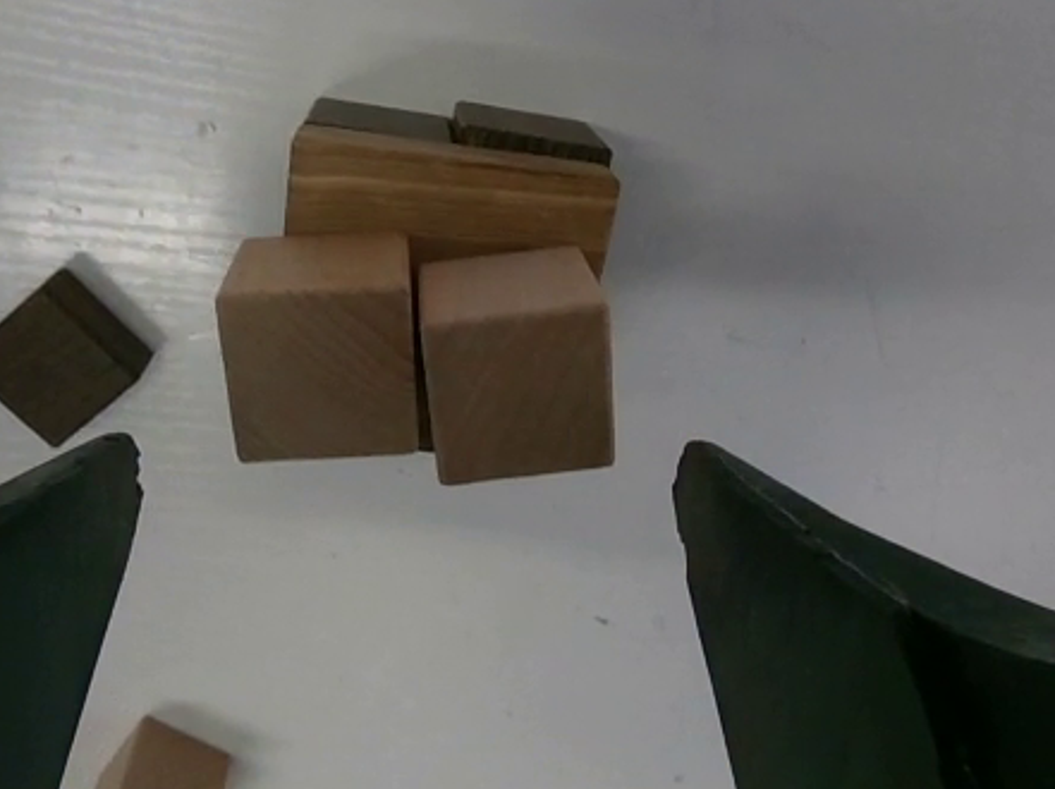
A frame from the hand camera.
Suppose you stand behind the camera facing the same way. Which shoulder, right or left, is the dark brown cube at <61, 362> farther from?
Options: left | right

right

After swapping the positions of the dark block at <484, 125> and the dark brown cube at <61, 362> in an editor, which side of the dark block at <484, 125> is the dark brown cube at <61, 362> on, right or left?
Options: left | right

right

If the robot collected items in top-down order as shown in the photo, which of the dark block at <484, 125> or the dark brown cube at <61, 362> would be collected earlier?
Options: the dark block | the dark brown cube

the dark block

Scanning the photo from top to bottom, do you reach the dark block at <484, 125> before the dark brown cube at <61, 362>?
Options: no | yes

yes

